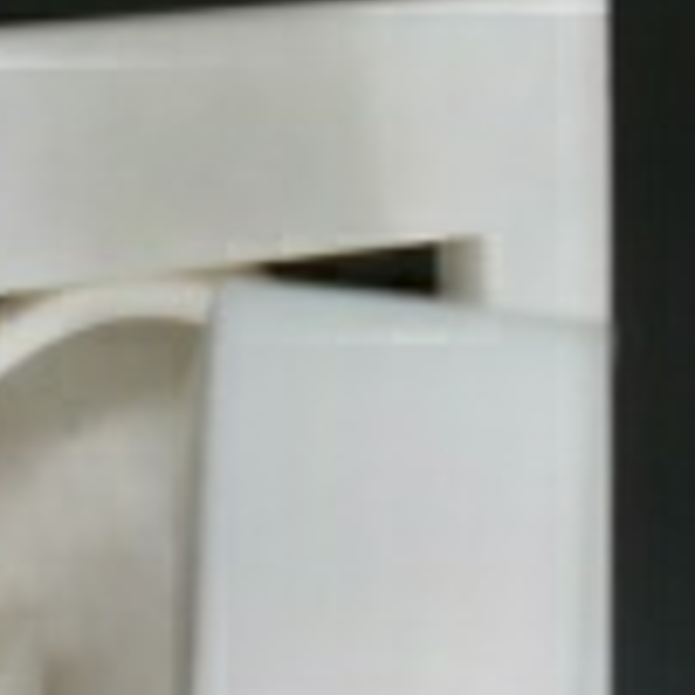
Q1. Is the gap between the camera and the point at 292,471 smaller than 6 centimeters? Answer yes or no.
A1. No

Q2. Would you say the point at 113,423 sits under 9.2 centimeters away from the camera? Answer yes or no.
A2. No

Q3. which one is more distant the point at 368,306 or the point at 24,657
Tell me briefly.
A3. It's the point at 24,657.

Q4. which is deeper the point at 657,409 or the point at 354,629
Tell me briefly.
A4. The point at 657,409 is deeper.

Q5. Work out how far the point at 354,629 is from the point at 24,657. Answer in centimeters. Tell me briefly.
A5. About 7.2 centimeters apart.

